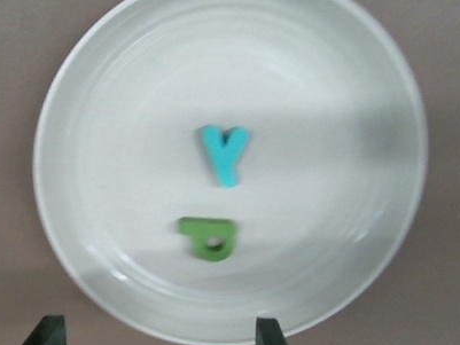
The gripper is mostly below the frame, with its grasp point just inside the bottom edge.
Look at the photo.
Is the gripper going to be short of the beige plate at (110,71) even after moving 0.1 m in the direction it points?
no
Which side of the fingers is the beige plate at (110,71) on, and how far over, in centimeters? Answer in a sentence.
In the left-right direction, the beige plate at (110,71) is displaced from the claw by 2.9 cm left.
